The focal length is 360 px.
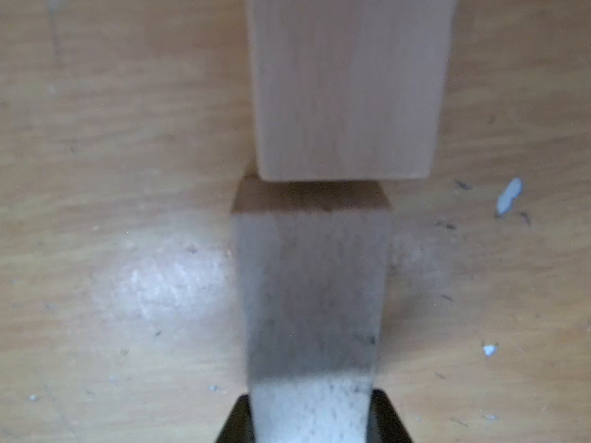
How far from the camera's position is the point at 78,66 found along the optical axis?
0.211 feet

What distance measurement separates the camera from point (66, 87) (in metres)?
0.066

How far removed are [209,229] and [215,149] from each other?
1.8 centimetres

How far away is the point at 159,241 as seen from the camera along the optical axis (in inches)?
3.20

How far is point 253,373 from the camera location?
0.255 ft

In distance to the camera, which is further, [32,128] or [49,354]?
[49,354]

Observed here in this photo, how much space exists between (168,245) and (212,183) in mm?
18

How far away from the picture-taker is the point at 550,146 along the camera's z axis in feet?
0.242

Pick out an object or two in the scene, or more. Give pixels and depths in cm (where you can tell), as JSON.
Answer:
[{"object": "table", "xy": [6, 169], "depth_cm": 7.3}, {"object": "pale plank", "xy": [311, 312]}]

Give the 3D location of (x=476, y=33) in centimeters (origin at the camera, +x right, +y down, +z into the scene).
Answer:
(3.3, -3.2, 6.3)

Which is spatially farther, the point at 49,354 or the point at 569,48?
the point at 49,354

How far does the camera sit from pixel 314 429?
0.280 feet

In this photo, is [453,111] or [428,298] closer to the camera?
[453,111]

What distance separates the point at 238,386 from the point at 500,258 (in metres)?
0.077

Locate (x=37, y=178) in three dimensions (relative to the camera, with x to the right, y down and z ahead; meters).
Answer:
(-0.053, -0.008, 0.074)

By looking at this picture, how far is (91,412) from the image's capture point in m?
0.108

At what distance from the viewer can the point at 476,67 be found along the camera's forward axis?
0.216 ft

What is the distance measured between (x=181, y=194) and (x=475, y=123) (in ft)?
0.203
